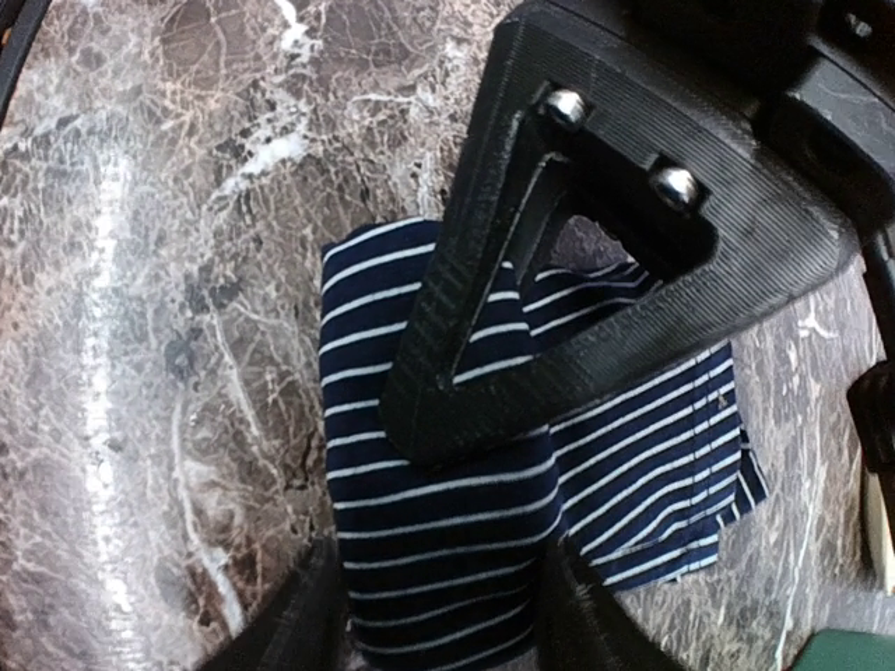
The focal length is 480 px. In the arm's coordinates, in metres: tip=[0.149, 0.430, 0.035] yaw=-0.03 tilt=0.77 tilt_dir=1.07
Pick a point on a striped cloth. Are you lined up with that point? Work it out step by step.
Striped cloth: at (638, 475)
Going straight down, the gripper lands at: (436, 578)
Offset right in the image ≈ 0.049 m
Offset up in the image ≈ 0.019 m
Image right, in the arm's axes = (cos(yaw), sin(yaw)) = (cos(-0.03), sin(-0.03)) = (1.000, -0.030)
Image up, in the arm's axes = (-sin(yaw), cos(yaw)) = (0.030, 1.000)
Move = offset right × image right + offset up × image up = 0.049 × (1.000, -0.030) + 0.019 × (0.030, 1.000) = (0.050, 0.018) m
New position = tip + move = (0.149, 0.430) + (0.050, 0.018) = (0.199, 0.448) m
Distance to move = √(0.050² + 0.018²) = 0.053 m
Lined up (within 0.02 m)? 0.053 ≥ 0.02, so no
